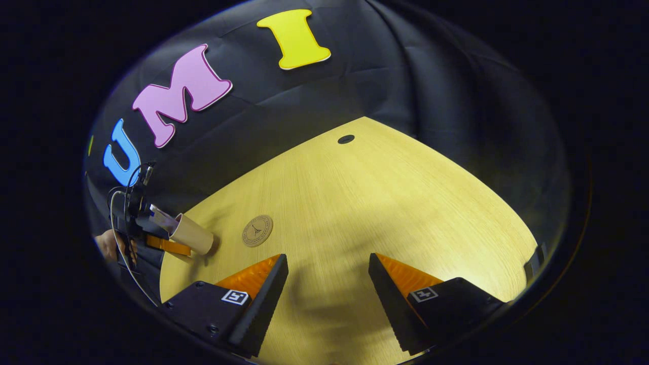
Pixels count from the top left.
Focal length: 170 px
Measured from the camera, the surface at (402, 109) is 19.9 in away.
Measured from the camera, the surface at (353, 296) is 6.4 in away.
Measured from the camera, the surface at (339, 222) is 10.5 in away.
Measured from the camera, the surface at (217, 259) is 12.1 in away.
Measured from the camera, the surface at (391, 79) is 17.1 in away.
